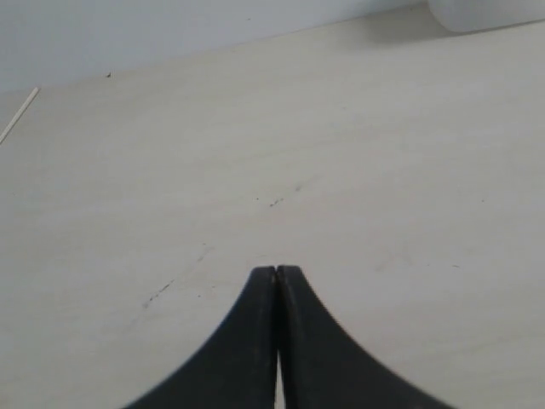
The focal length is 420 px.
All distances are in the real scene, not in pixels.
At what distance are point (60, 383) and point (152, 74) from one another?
452mm

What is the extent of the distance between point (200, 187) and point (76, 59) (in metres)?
0.38

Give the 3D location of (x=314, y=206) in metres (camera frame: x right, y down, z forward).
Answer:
(0.037, 0.018, 0.354)

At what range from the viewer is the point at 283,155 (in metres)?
0.41

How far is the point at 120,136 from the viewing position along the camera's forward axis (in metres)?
0.51

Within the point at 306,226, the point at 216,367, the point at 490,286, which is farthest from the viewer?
the point at 306,226

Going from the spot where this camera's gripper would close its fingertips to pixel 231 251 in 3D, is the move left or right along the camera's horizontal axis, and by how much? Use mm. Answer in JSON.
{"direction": "left", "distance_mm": 34}

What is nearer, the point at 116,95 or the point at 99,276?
the point at 99,276

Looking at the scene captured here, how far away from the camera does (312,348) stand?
0.248 feet

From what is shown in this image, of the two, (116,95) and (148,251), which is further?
(116,95)

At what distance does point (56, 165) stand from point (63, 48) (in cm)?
23.4

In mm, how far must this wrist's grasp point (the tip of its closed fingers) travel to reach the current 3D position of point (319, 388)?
58

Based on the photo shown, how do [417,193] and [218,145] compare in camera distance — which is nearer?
[417,193]

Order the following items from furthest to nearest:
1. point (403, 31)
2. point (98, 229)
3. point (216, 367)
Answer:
point (403, 31), point (98, 229), point (216, 367)

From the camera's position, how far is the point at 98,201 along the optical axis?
1.379ft

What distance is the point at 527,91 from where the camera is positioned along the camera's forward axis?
410mm

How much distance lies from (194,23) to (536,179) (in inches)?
18.97

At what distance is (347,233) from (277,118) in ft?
0.61

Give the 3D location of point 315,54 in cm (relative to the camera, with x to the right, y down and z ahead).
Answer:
(5.9, -17.4, 56.1)

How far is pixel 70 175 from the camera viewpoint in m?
0.47

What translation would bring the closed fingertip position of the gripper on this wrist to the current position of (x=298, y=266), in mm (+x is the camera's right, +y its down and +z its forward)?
(19, 28, 192)

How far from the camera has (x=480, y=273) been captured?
27.7cm

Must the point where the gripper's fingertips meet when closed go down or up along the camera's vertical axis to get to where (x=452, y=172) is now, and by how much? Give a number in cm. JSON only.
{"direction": "up", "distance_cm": 4.3}

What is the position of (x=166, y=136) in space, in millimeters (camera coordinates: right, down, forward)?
(-121, -56, 485)

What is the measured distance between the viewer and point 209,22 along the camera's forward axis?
2.002ft

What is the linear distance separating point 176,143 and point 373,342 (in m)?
0.31

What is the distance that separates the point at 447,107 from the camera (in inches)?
16.37
